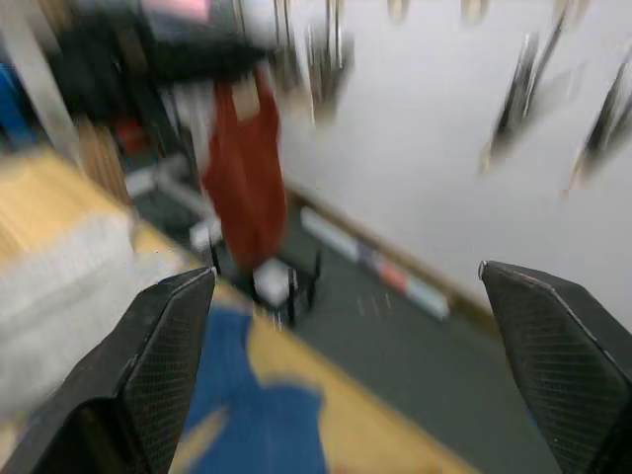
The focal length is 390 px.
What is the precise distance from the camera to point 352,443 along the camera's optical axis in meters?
0.260

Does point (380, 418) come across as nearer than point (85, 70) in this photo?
No

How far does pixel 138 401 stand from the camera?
0.062m

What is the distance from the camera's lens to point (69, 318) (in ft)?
1.077

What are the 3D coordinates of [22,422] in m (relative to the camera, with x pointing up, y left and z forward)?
(-0.131, 0.206, 0.266)

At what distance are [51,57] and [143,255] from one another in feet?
0.836

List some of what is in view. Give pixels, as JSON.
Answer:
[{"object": "rust red sock", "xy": [242, 168]}]

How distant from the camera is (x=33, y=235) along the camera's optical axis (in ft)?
1.363

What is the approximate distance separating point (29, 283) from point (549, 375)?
42.2 centimetres

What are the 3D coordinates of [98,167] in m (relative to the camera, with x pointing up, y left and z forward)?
(0.087, 0.283, 0.494)

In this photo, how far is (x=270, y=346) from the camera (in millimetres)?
322

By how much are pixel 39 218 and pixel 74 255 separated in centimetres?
9.7

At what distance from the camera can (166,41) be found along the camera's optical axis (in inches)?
7.18

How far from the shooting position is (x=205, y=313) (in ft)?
0.326

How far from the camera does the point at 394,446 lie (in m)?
0.259

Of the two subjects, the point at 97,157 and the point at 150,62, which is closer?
the point at 150,62

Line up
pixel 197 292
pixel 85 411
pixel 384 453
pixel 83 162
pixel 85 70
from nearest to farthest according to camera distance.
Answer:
pixel 85 411 → pixel 197 292 → pixel 85 70 → pixel 384 453 → pixel 83 162

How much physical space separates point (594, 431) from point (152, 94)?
0.698 feet
